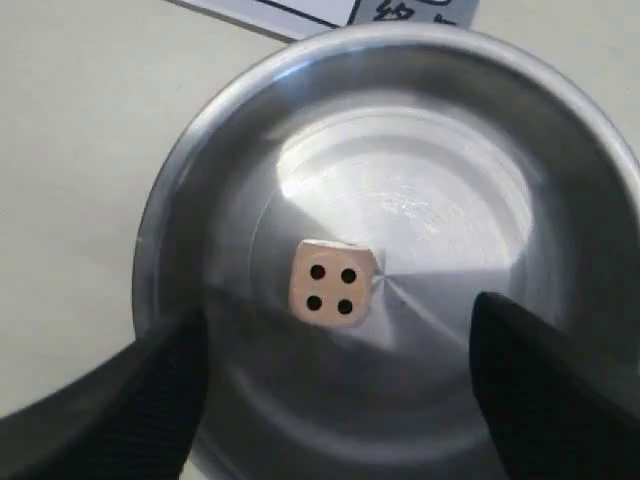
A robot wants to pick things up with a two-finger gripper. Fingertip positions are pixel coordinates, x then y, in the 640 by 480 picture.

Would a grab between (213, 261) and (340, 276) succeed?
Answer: No

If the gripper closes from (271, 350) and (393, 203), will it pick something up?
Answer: Yes

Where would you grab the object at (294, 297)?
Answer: [[267, 272], [396, 287]]

